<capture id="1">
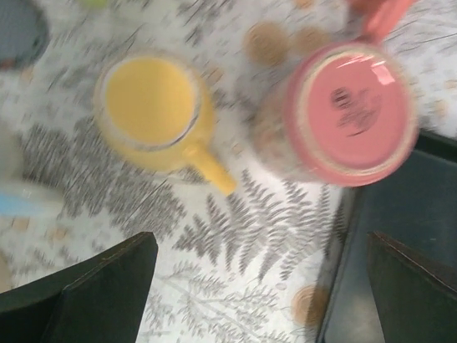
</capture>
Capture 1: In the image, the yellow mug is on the left.
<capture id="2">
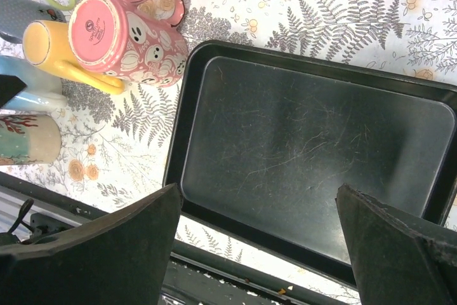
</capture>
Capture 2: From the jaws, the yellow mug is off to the left as seen in the photo.
